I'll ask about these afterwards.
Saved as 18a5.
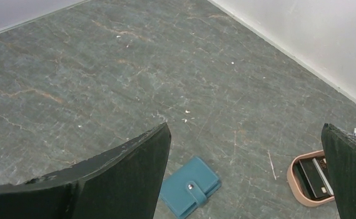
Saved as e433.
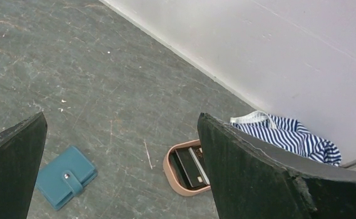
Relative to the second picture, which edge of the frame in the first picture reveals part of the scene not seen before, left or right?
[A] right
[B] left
B
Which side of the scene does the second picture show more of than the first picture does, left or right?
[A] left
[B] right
B
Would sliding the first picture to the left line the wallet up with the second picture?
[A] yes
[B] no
A
